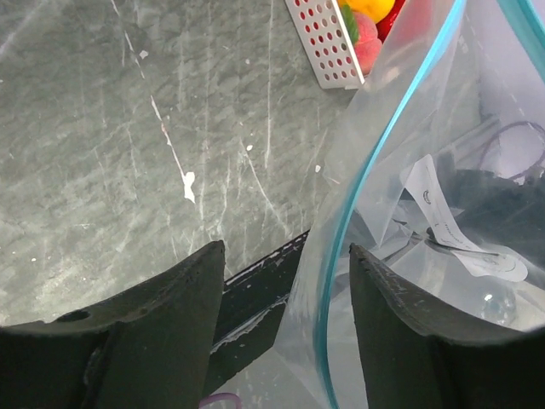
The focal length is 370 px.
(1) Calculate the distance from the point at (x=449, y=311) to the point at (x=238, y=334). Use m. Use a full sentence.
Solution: The distance of the point at (x=449, y=311) from the point at (x=238, y=334) is about 0.405 m.
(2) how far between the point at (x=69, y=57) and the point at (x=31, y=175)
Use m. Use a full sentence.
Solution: The distance from the point at (x=69, y=57) to the point at (x=31, y=175) is 0.105 m.
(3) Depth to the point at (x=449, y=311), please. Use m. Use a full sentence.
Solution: The depth of the point at (x=449, y=311) is 0.079 m.
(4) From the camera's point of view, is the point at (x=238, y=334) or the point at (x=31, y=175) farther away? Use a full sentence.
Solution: Comparing the point at (x=238, y=334) and the point at (x=31, y=175), the more distant object is the point at (x=238, y=334).
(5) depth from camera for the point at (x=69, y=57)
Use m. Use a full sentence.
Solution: The camera sees the point at (x=69, y=57) at a depth of 0.325 m.
